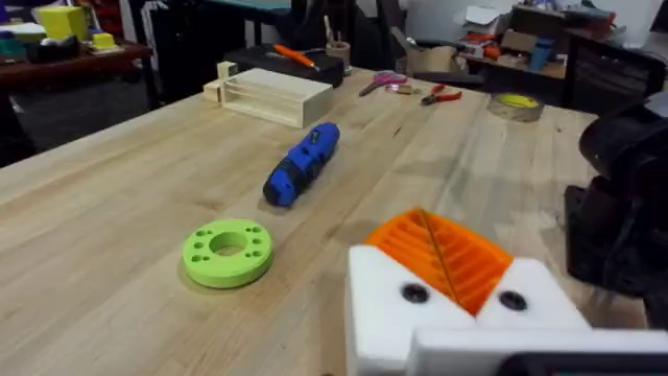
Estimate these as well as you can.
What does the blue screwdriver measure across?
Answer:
About 2.1 inches
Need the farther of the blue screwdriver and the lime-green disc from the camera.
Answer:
The blue screwdriver
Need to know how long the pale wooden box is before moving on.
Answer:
About 8.3 inches
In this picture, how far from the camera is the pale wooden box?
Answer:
About 27.8 inches
